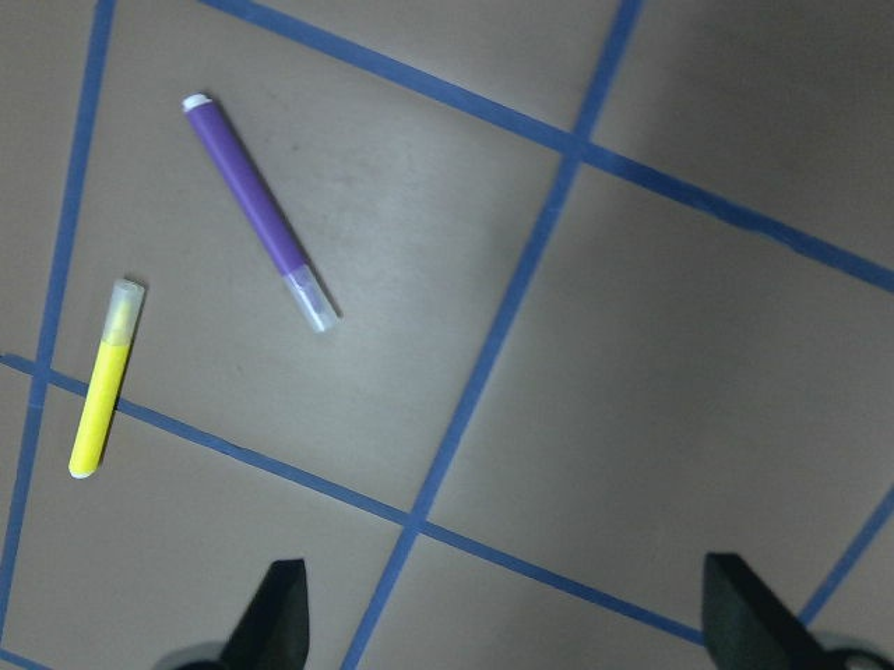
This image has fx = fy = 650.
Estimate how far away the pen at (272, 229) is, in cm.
32.6
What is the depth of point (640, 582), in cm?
40.0
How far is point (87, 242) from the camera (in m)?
0.361
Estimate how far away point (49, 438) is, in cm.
40.5
